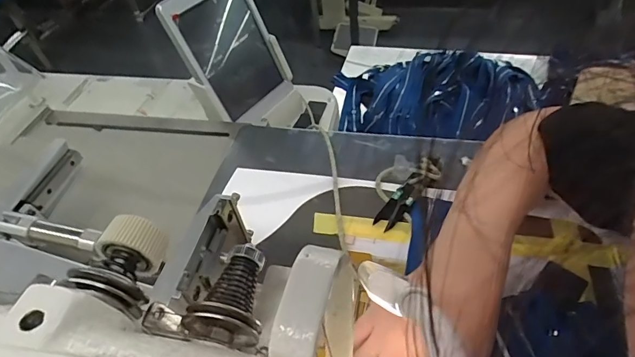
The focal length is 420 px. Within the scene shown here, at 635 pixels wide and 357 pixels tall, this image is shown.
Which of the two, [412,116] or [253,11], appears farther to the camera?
[412,116]

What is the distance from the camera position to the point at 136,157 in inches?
21.28

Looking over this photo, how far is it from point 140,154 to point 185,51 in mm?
162

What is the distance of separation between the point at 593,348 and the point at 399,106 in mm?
583

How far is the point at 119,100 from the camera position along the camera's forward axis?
0.852m

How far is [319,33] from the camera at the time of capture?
94.93 inches

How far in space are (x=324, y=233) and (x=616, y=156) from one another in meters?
0.260

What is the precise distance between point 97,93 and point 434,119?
67.5 cm

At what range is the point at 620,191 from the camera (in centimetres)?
33.3

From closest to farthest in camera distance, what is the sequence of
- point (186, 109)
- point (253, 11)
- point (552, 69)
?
1. point (253, 11)
2. point (186, 109)
3. point (552, 69)

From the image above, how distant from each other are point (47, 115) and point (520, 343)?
666 mm

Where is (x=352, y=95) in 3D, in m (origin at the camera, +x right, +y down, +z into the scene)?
(0.085, -0.199, 1.004)

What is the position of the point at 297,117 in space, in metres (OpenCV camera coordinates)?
(-0.034, -0.106, 0.733)

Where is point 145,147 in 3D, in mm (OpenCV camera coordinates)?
(-217, -39, 543)

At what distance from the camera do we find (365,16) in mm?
2219

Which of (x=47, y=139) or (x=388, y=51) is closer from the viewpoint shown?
(x=47, y=139)

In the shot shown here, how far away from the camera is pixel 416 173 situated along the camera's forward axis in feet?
1.454

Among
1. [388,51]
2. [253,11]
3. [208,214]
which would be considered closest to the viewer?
[208,214]

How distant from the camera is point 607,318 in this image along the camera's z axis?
1.066 ft

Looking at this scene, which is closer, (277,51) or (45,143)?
(45,143)

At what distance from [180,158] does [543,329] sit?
0.426m

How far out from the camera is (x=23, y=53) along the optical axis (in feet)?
4.992

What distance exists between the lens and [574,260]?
14.63 inches
